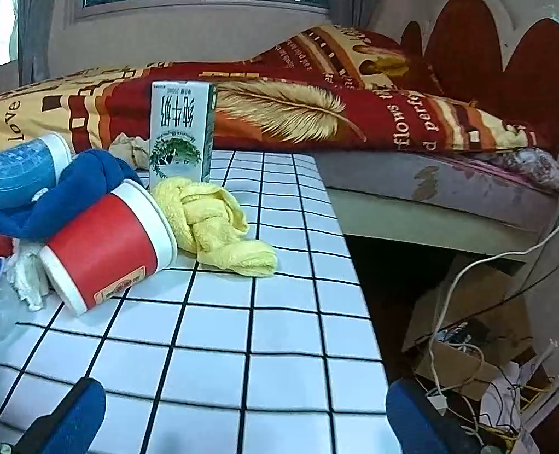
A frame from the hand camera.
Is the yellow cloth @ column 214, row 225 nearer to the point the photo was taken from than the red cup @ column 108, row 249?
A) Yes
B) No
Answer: B)
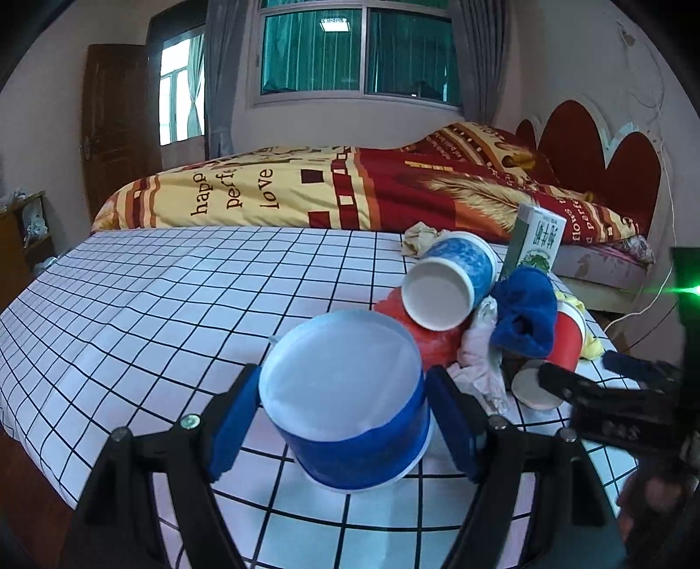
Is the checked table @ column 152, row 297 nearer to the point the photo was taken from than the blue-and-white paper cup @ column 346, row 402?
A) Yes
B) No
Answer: B)
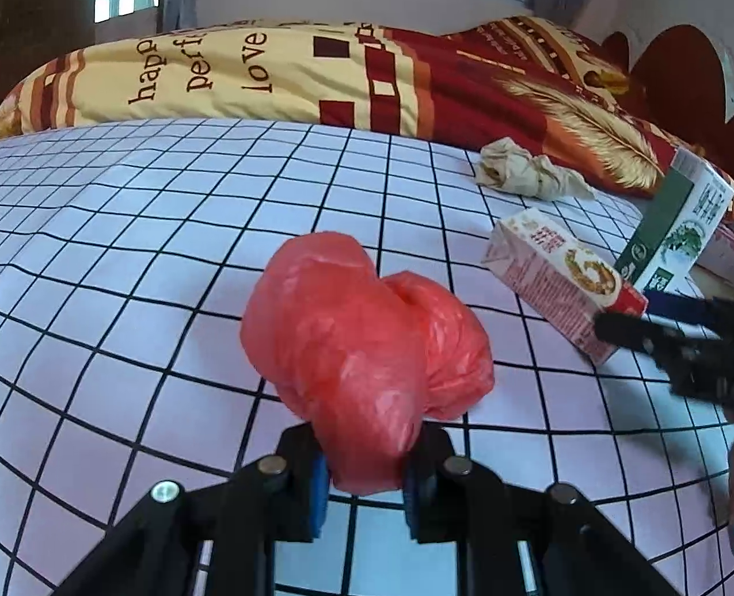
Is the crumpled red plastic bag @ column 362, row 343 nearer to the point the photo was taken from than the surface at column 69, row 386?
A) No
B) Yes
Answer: B)
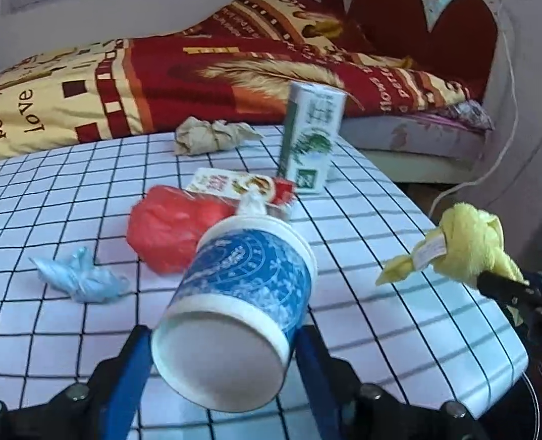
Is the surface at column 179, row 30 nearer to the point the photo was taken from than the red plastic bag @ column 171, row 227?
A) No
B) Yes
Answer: A)
